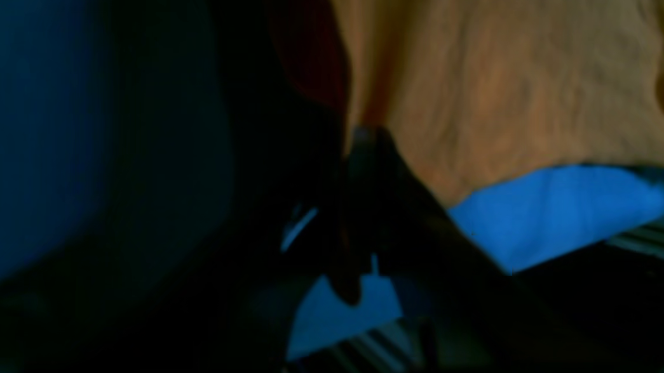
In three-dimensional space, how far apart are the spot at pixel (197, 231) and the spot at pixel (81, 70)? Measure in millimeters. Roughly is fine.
Approximately 46 mm

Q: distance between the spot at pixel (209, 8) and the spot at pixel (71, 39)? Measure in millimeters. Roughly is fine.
Approximately 31 mm

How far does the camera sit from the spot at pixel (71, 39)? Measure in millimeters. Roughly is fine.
Approximately 77 mm

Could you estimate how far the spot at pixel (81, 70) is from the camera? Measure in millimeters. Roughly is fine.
Approximately 79 mm

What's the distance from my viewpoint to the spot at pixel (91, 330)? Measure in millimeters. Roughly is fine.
Approximately 91 mm

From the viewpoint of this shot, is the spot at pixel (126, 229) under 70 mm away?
No

